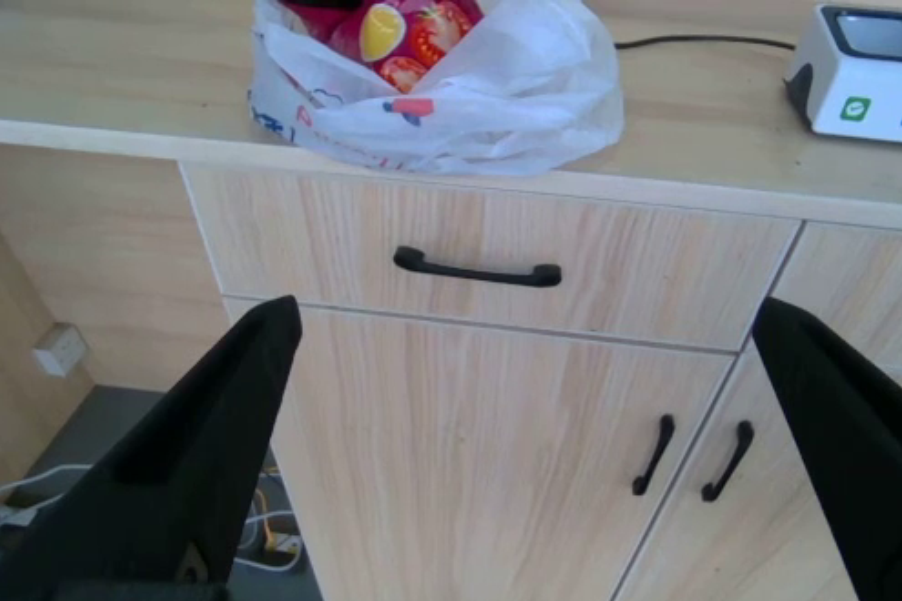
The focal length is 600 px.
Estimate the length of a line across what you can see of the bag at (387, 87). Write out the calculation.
Actual span ~ 24.8 cm
Edge pixels: (252, 87), (618, 87)
Span in the image = 618 - 252 = 366 px
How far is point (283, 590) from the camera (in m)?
1.108
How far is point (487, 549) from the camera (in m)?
0.792
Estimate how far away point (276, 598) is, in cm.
109.8
